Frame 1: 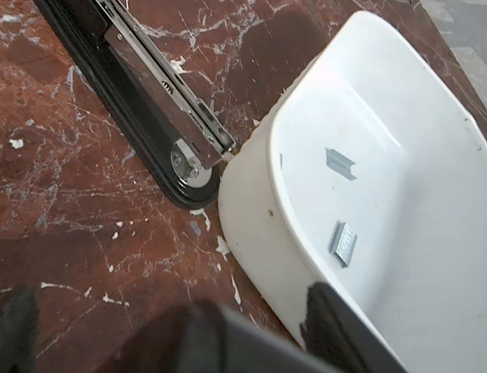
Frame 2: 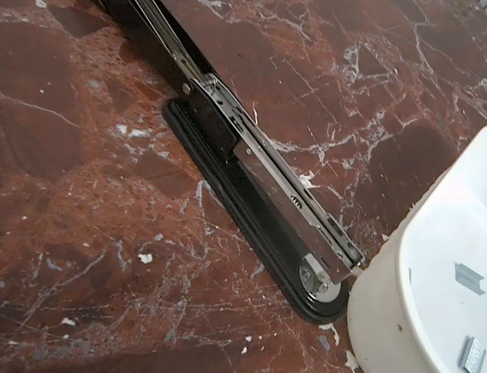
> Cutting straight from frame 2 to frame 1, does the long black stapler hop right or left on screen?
left
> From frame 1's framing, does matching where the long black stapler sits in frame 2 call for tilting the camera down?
no
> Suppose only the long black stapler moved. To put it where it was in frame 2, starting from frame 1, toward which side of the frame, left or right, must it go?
right
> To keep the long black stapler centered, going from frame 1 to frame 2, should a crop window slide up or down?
down
